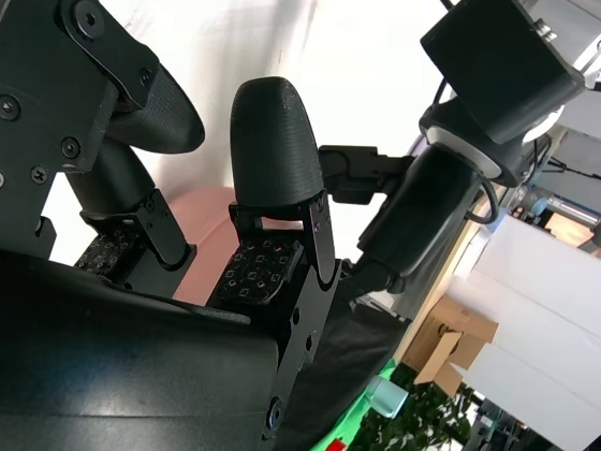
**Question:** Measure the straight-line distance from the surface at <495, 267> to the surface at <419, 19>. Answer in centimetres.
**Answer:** About 174.5 centimetres

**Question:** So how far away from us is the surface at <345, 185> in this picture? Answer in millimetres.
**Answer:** About 266 millimetres

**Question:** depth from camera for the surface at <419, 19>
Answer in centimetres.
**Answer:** About 50.0 centimetres

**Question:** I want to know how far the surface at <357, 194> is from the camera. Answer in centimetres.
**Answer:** About 27.2 centimetres

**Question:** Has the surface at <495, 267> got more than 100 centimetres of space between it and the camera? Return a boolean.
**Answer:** True

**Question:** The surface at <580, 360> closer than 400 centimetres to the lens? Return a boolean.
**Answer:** True

